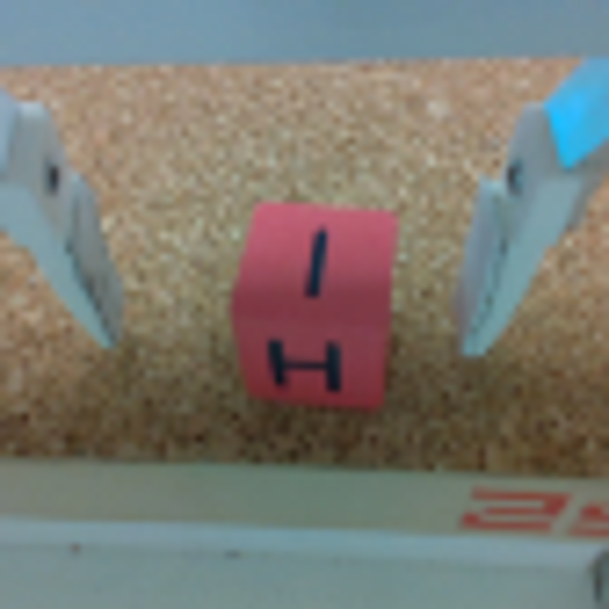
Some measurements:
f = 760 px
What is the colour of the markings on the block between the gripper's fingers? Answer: The markings on the block are black.
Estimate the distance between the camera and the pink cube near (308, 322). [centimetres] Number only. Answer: 15.5
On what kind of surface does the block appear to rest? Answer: A speckled brown, cork-like surface
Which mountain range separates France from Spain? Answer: The Pyrenees separate France from Spain.
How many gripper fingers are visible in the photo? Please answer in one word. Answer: Two
